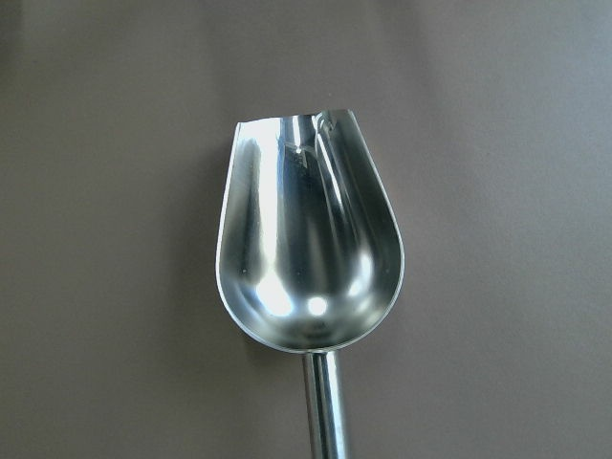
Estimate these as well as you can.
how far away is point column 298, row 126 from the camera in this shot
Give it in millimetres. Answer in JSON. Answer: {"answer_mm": 268}
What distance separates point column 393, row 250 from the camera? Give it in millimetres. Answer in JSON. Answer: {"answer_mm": 233}
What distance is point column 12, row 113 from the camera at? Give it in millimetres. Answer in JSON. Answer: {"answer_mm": 296}
